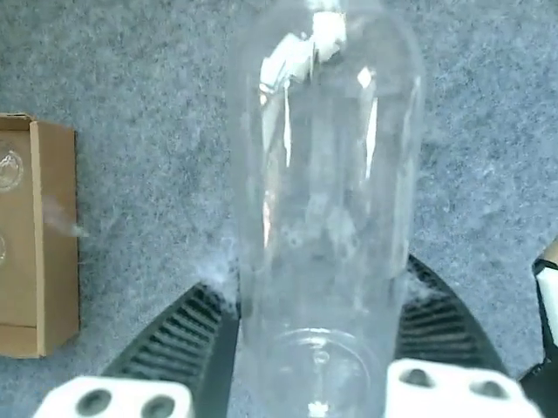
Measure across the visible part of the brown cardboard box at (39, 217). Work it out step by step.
Physical span ≈ 16.2 cm
Edge pixels: (39, 121), (39, 356)
Apparent span = 356 − 121 = 235 px
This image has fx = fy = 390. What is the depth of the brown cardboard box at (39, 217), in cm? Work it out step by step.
Distance = focal length × physical span ÷ apparent span = 390 × 16.2 ÷ 235 = 26.9 cm
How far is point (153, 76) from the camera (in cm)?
28.0
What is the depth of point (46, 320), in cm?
28.1
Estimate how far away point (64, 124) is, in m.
0.292
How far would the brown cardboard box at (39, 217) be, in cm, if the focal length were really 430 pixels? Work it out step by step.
Distance = focal length × physical span ÷ apparent span = 430 × 16.2 ÷ 235 = 29.6 cm
